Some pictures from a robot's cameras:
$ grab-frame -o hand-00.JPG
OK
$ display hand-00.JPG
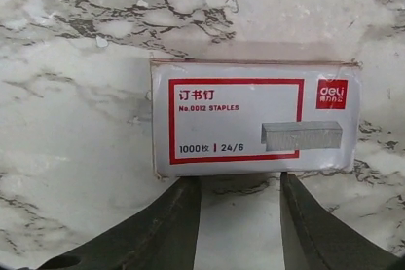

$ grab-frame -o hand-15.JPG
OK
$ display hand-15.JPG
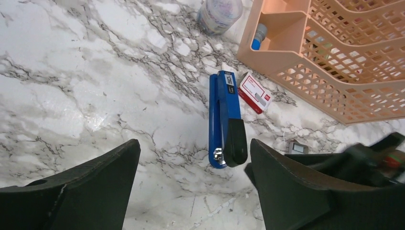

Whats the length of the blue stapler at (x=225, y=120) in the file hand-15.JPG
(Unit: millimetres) 142 millimetres
